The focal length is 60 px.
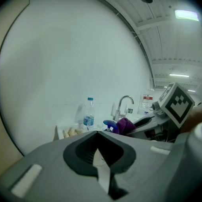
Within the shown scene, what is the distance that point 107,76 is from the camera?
0.50 metres

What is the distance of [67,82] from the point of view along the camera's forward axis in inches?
11.73

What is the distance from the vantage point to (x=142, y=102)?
3.980 feet

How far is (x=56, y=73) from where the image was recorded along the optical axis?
25.0cm

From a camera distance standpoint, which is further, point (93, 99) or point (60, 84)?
point (93, 99)

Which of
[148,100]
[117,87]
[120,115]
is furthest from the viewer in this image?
[148,100]

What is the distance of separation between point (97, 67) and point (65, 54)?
0.24 m

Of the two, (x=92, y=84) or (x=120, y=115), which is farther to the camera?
(x=120, y=115)

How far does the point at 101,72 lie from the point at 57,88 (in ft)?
1.12

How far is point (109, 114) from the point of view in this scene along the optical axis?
577mm

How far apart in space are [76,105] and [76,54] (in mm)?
326

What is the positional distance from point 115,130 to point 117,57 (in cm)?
71.7

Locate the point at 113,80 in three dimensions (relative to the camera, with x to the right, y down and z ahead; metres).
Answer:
(0.127, -0.199, 0.562)

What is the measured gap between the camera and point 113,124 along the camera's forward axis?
0.504 feet

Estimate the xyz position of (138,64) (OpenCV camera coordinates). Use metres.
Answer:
(0.843, -0.793, 1.092)

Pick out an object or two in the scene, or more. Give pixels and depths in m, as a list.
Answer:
- cap [109, 125]: 0.151 m

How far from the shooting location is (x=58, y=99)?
0.907ft

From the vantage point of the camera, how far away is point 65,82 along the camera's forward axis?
0.29 metres
